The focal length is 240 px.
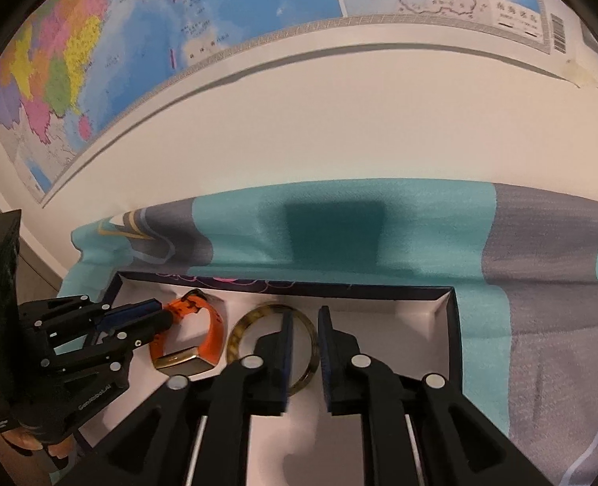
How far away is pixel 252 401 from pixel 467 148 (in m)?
0.182

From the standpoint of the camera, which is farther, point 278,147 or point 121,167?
point 121,167

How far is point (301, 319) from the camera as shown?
0.149m

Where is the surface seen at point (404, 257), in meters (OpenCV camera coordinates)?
(0.082, 0.011, 0.177)

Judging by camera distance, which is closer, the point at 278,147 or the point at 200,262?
the point at 278,147

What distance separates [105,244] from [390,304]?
42.1cm

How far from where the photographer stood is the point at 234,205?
0.200m

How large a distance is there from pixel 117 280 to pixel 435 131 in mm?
315

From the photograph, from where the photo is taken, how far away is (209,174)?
0.658 feet

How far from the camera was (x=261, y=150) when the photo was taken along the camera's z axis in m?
0.171

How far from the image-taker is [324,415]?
0.110 meters

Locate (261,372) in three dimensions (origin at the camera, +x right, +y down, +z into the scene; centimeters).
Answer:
(-1.3, 4.3, 7.2)

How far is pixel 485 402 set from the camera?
8.3 centimetres

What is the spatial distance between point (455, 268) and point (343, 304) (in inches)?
3.96

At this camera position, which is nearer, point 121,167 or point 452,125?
point 452,125

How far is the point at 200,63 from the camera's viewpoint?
12.1 cm

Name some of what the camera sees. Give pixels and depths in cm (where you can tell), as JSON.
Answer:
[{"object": "tortoiseshell bangle", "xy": [254, 326]}, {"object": "white-lined tray", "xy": [420, 311], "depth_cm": 12.8}, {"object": "map", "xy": [104, 61]}]

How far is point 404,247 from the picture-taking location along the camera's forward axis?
6.76 inches
